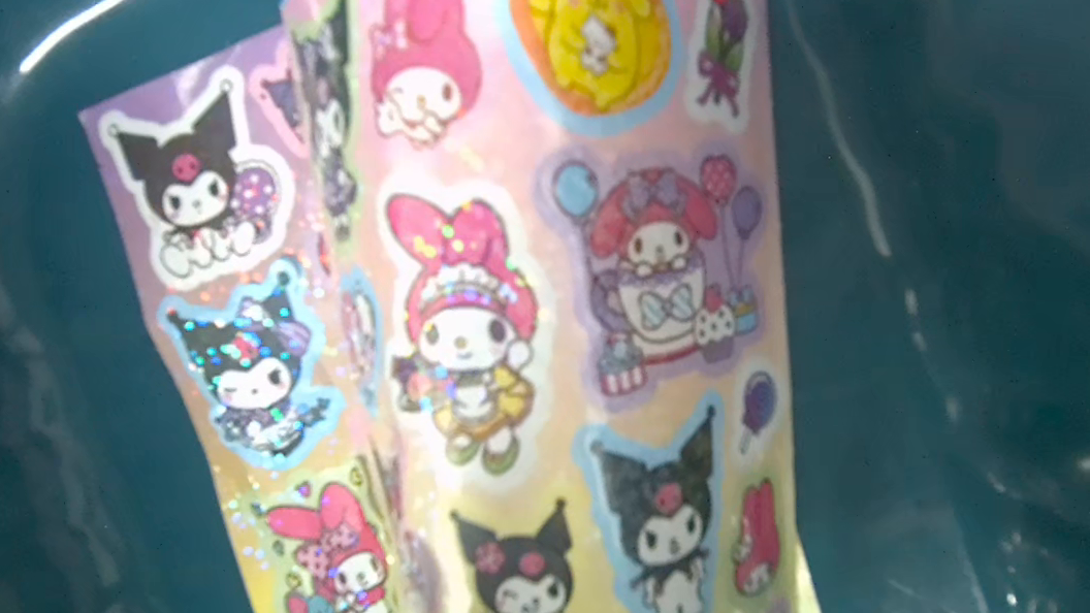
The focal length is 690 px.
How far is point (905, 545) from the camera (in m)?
0.103
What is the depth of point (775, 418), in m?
0.099
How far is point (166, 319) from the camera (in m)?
0.111
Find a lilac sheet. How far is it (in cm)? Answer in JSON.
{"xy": [196, 262], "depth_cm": 10.9}
